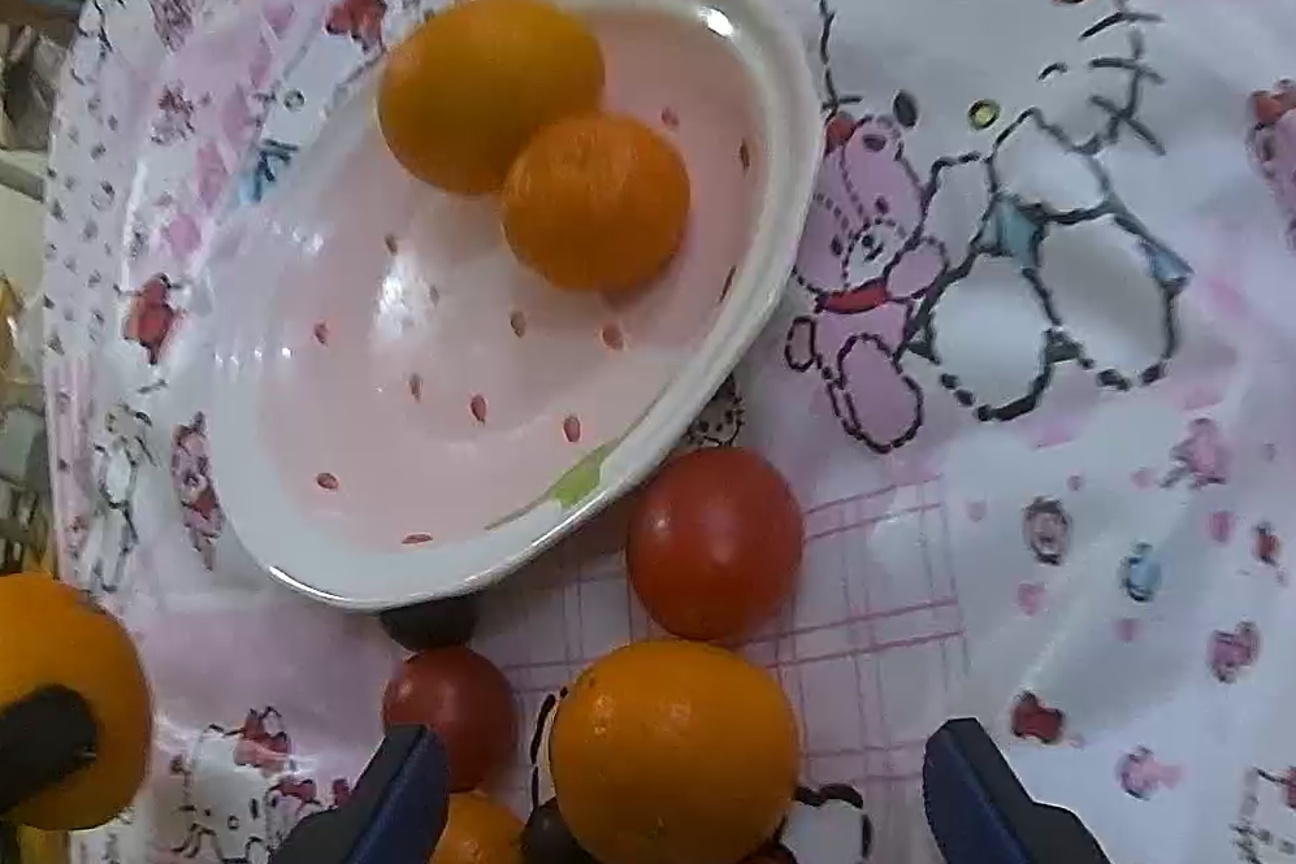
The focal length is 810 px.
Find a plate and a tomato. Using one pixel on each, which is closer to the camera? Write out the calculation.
Plate: at (419, 416), depth ≈ 21.2 cm
Tomato: at (715, 545), depth ≈ 13.5 cm
Comparison: 13.5 < 21.2
Closer to the camera: tomato
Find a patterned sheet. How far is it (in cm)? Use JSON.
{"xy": [1242, 391], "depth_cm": 11.0}
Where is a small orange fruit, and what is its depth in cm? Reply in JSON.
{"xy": [599, 192], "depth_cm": 16.5}
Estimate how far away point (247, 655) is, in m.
0.22
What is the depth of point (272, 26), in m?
0.32
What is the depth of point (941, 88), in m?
0.15
